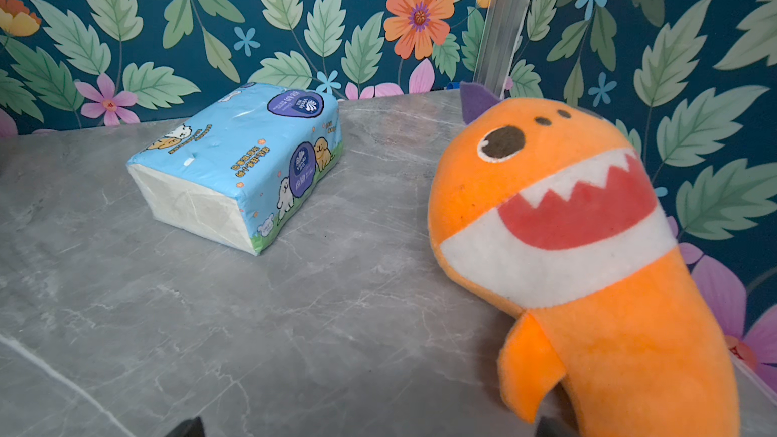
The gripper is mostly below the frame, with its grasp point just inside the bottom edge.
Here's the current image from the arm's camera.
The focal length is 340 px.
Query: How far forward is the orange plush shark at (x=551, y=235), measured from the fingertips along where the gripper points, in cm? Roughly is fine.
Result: 7 cm
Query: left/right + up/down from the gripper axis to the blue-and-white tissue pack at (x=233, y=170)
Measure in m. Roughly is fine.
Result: left by 0.08 m / up by 0.03 m
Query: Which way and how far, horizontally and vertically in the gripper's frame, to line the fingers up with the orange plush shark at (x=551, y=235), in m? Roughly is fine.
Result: right by 0.08 m / up by 0.02 m
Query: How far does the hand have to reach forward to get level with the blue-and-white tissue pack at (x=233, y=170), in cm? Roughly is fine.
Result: 15 cm
